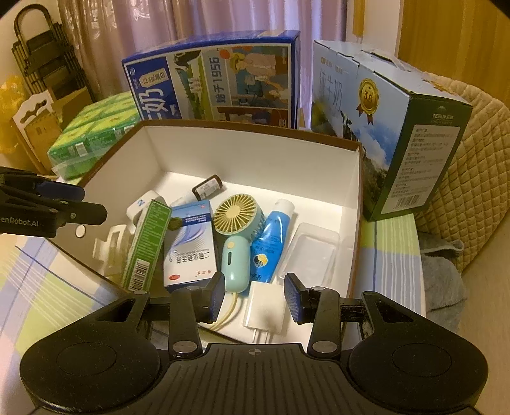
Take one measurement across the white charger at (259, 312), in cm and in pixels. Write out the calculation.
Actual span ≈ 4.2 cm
Endpoints: (245, 309), (284, 317)
Apparent span = √((284 - 245)² + (317 - 309)²) = 40 px
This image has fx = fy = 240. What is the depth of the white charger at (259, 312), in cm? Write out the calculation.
Depth = focal length · actual span / apparent span = 240 · 4.2 / 40 = 25.2 cm
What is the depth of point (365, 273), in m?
0.281
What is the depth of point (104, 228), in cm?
31.9
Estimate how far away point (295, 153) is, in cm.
30.3
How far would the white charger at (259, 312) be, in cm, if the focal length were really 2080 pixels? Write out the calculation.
Depth = focal length · actual span / apparent span = 2080 · 4.2 / 40 = 218.4 cm
